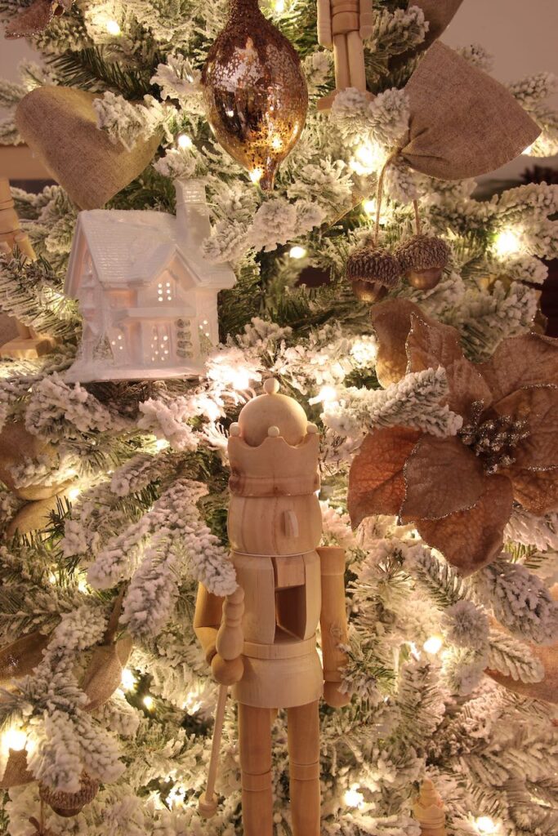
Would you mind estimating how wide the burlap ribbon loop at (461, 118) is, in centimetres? 9.3 cm.
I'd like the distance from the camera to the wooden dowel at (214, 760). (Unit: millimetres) 845 mm.
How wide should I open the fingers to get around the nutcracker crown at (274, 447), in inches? 2.5 in.
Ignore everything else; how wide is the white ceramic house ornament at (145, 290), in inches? 4.5 in.
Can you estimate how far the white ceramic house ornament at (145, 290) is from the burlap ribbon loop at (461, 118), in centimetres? 26.4 cm.
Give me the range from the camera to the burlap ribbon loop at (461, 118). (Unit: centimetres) 85.1 cm.
